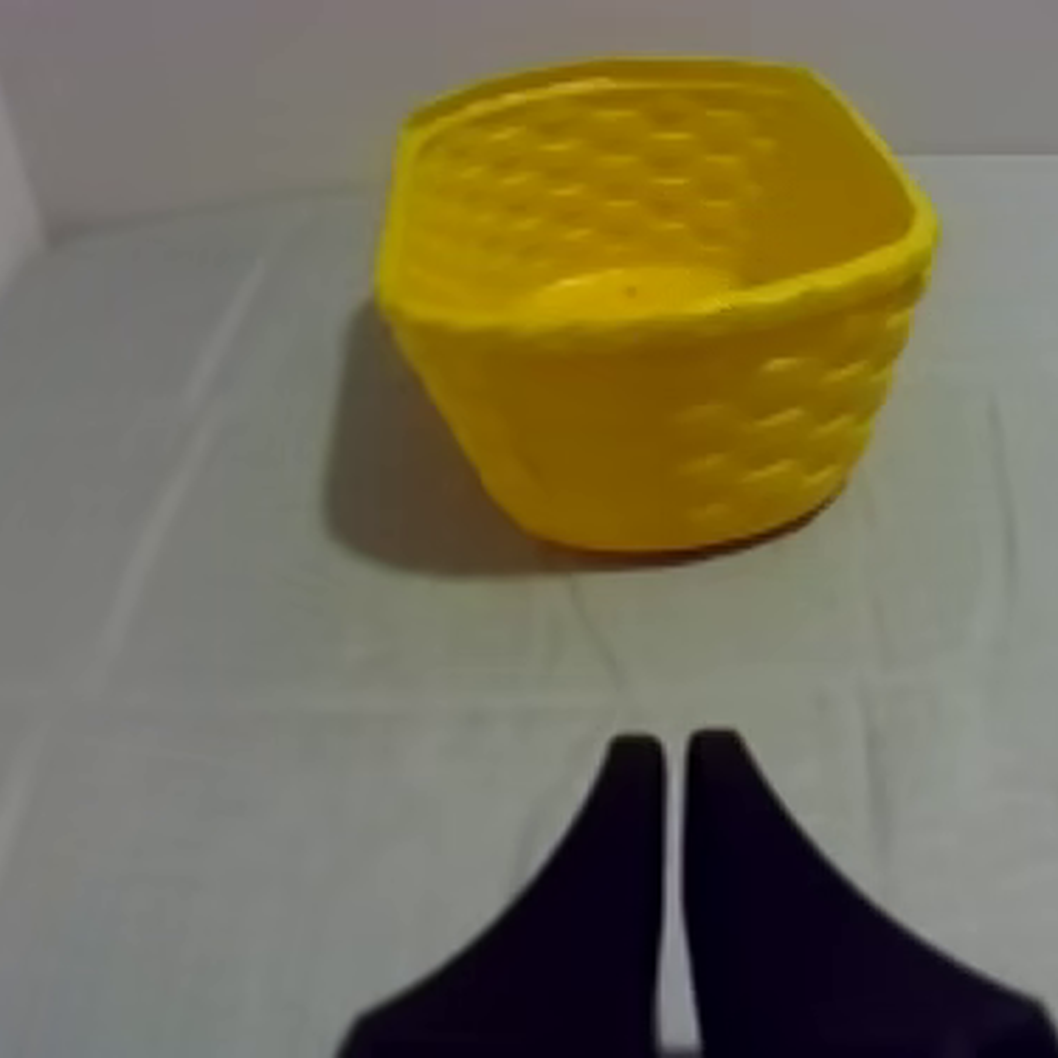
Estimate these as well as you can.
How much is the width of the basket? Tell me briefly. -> The span of the basket from edge to edge is 0.171m.
